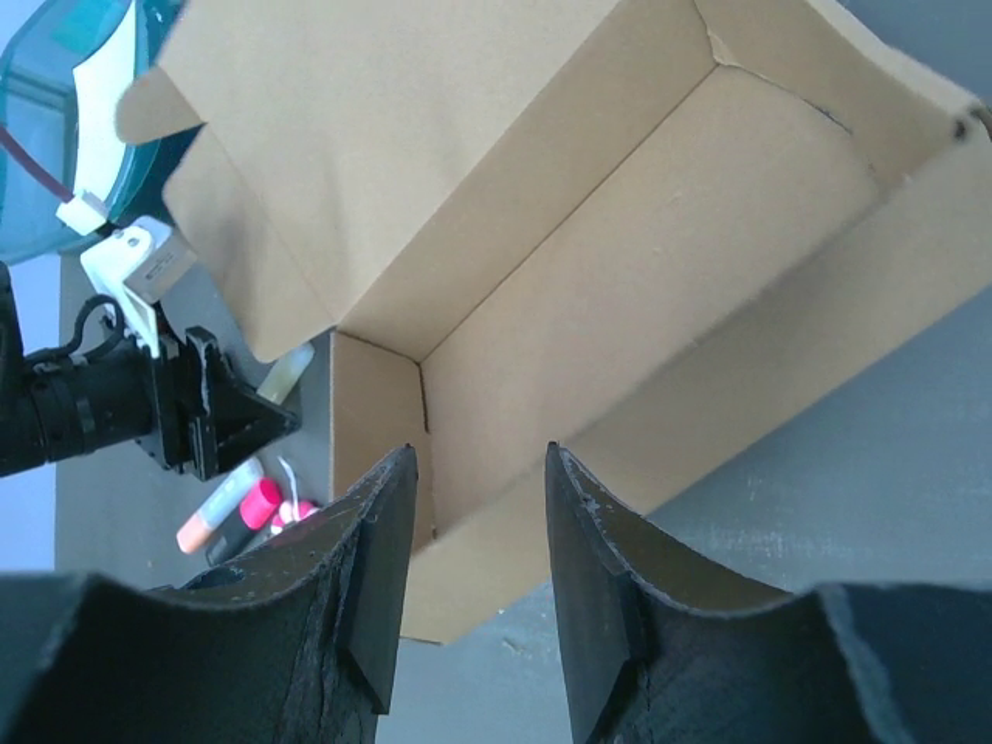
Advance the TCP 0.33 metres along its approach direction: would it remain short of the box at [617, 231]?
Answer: no
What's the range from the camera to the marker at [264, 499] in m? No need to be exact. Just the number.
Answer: 0.46
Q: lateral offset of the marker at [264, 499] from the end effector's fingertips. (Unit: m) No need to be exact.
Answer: left 0.17
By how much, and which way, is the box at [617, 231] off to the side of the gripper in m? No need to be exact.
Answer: right 0.07
